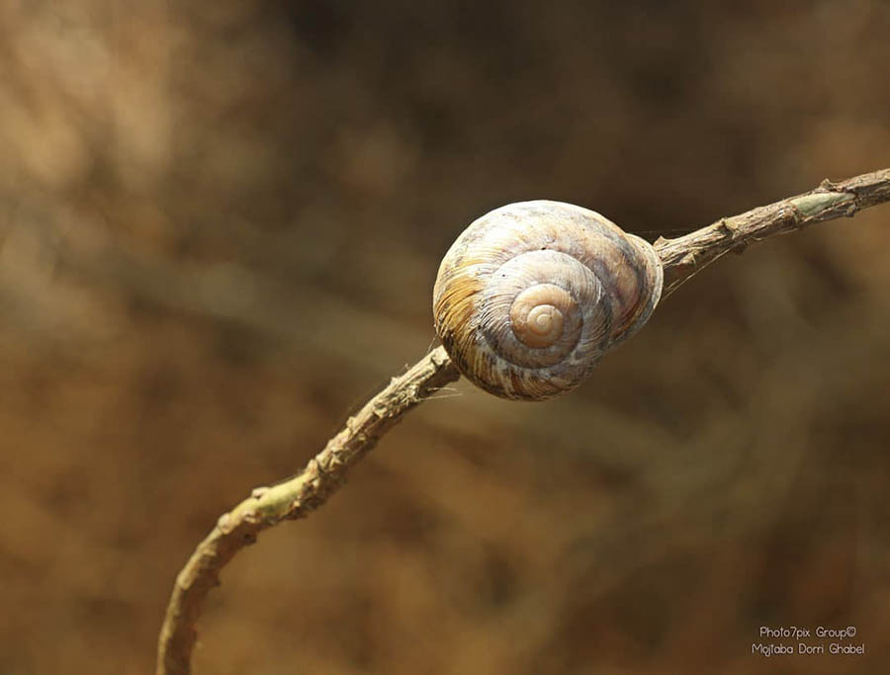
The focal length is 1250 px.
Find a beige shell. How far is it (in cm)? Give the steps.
Pixel: (542, 296)
Opposite edges: (439, 336), (655, 251)
Apparent size = √((655 - 439)² + (336 - 251)²) = 232 px
Real size ≈ 2.4 cm
Depth = focal length · real size / apparent size = 1250 · 2.4 / 232 = 12.9 cm
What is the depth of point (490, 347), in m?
0.129
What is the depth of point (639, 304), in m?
0.135
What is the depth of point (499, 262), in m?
0.129
